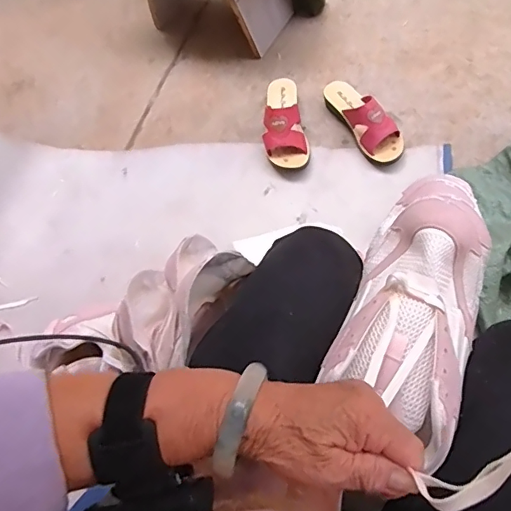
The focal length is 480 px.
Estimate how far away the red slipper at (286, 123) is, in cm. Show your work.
Edges: (272, 80), (292, 169)
Physical size across the line of sight ≈ 19.0 cm
Apparent size = sqrt((292 - 272)^2 + (169 - 80)^2) = 91 px
Depth = focal length * physical size / apparent size = 480 * 19.0 / 91 = 100.2 cm
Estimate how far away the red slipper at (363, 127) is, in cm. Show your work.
Edges: (335, 80), (396, 161)
Physical size across the line of sight ≈ 20.6 cm
Apparent size = sqrt((396 - 335)^2 + (161 - 80)^2) = 101 px
Depth = focal length * physical size / apparent size = 480 * 20.6 / 101 = 97.9 cm
